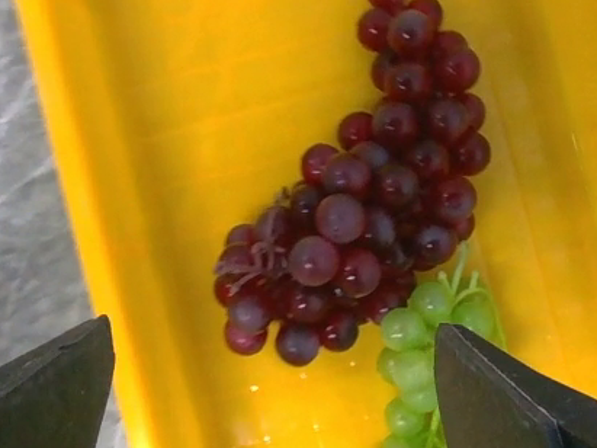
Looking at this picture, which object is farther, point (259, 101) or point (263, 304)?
point (259, 101)

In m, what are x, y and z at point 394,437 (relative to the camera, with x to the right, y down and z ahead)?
(0.044, 0.098, 0.286)

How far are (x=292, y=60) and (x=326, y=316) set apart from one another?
132 mm

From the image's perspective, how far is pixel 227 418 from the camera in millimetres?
313

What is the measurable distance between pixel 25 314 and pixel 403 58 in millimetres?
228

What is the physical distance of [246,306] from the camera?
265 mm

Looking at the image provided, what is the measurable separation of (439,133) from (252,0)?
0.120 metres

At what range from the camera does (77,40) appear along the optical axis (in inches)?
11.51

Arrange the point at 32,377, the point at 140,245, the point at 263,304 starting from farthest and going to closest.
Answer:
the point at 140,245, the point at 263,304, the point at 32,377

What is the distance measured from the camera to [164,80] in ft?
1.063

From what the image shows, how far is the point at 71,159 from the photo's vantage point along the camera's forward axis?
10.36 inches

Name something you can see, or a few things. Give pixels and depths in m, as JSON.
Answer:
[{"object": "dark grapes", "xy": [371, 201], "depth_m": 0.269}, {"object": "yellow tray", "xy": [153, 85], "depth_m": 0.324}]

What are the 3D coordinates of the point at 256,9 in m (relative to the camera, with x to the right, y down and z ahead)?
(-0.021, -0.108, 0.323)

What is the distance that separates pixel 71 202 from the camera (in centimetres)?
26.3

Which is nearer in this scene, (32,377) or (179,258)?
(32,377)

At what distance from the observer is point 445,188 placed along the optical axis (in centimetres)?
27.1

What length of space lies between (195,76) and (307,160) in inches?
3.33

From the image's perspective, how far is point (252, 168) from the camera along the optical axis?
0.320m
